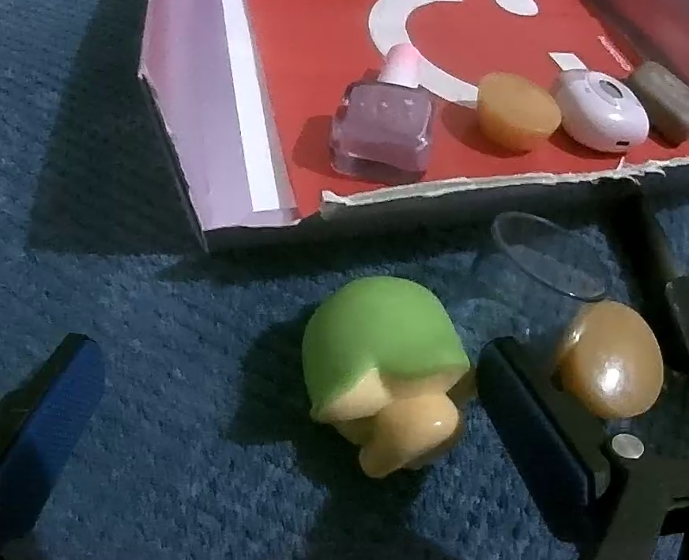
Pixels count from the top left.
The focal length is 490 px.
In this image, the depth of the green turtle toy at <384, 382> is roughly 10.1 centimetres.
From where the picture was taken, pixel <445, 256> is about 16.0 centimetres away.
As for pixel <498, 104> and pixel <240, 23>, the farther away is pixel <240, 23>.
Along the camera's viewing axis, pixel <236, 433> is 12.1 centimetres out.
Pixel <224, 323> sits 13.7 centimetres from the camera.
